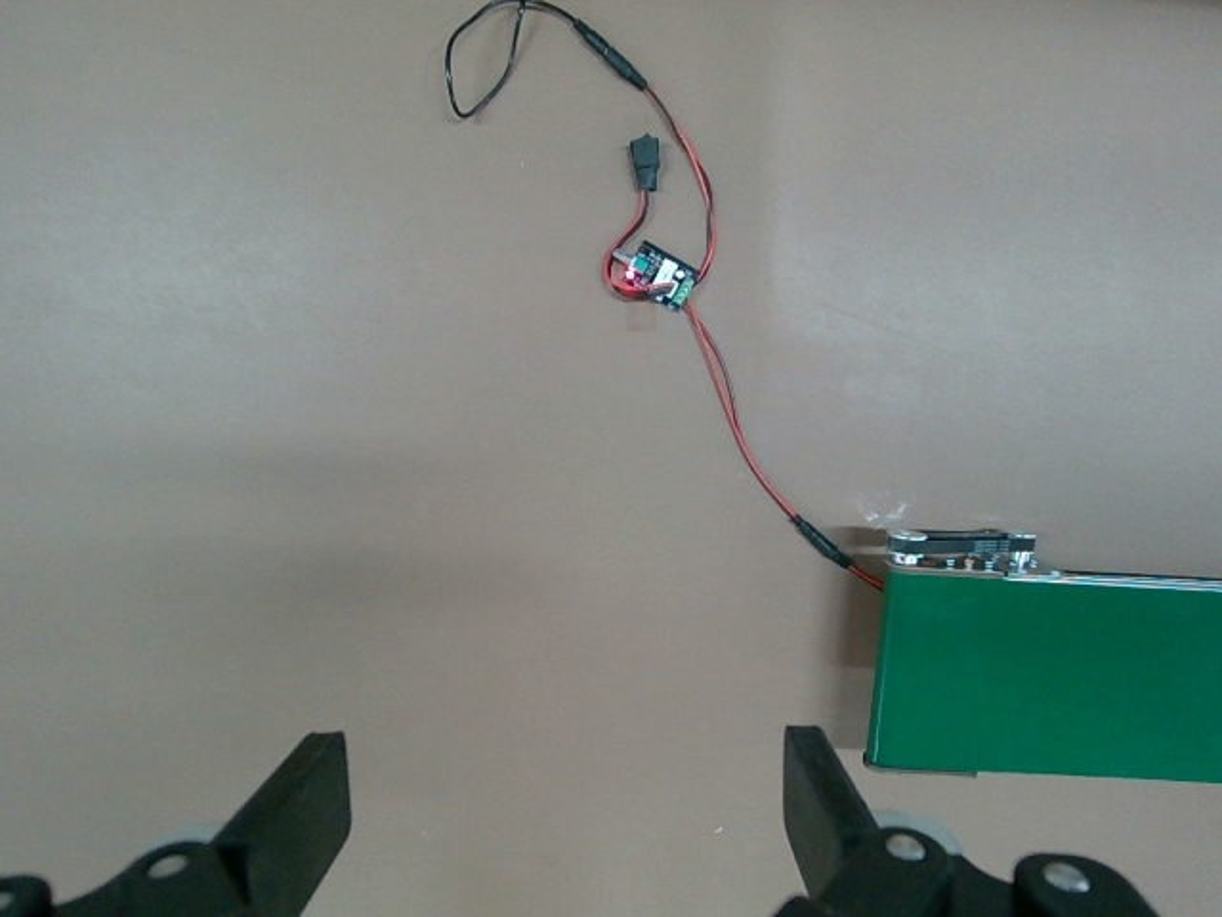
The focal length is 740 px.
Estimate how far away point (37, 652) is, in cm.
60.3
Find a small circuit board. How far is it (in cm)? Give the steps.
Position in the image: (655, 268)
Edge pixels: (633, 260), (689, 293)
Span in pixels = sqrt((689 - 633)^2 + (293 - 260)^2) = 65 px
Real span: about 4.9 cm
Distance = focal length * real span / span in pixels = 740 * 4.9 / 65 = 55.8 cm
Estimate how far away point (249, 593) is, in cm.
59.8
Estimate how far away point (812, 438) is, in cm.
58.4
